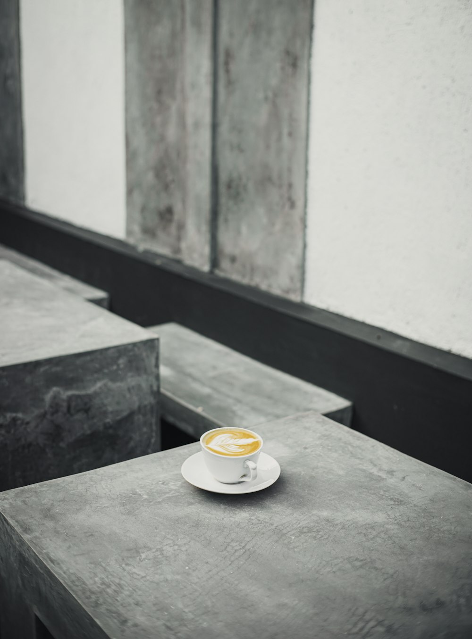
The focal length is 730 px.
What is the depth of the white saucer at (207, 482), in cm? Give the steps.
Edge pixels: (181, 472), (280, 474)
Real size ~ 20.1 cm
Size in pixels = sqrt((280 - 181)**2 + (474 - 472)**2) = 99 px
Distance = focal length * real size / size in pixels = 730 * 20.1 / 99 = 148.2 cm
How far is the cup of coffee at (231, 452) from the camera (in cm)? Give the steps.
Edge pixels: (200, 443), (262, 443)
Real size ~ 12.4 cm
Size in pixels = 262 - 200 = 62 px
Distance = focal length * real size / size in pixels = 730 * 12.4 / 62 = 146.0 cm
